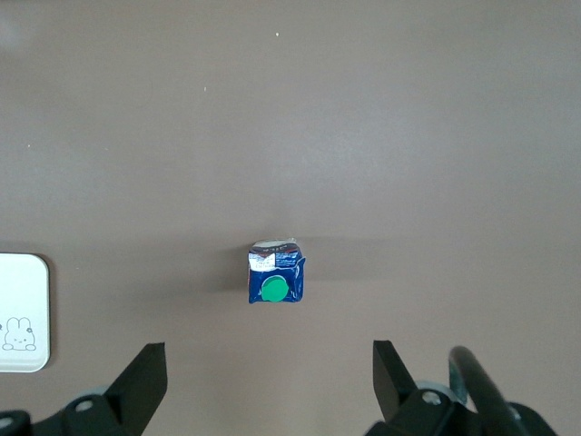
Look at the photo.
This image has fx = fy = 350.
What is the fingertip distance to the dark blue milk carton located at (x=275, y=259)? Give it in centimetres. Around 27.8 centimetres
